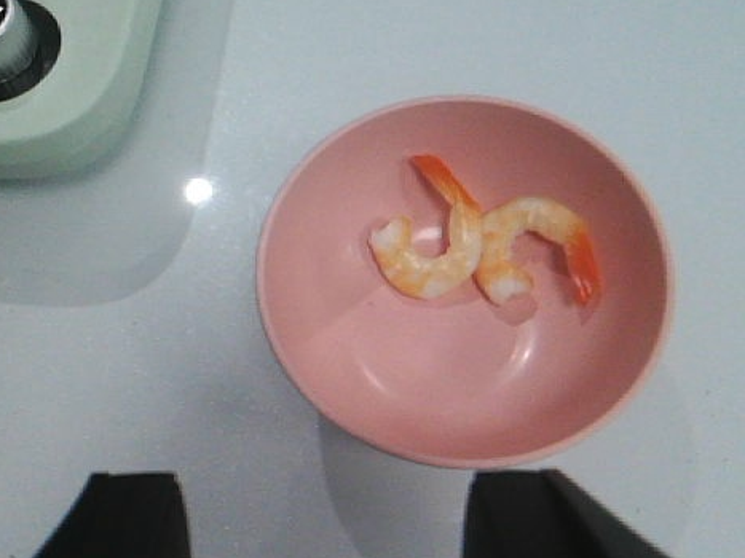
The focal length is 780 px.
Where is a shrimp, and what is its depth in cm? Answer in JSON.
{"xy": [420, 275], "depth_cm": 30.0}
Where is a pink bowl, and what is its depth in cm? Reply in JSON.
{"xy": [457, 381], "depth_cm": 29.3}
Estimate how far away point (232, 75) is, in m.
0.36
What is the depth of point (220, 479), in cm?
30.0
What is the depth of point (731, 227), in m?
0.32
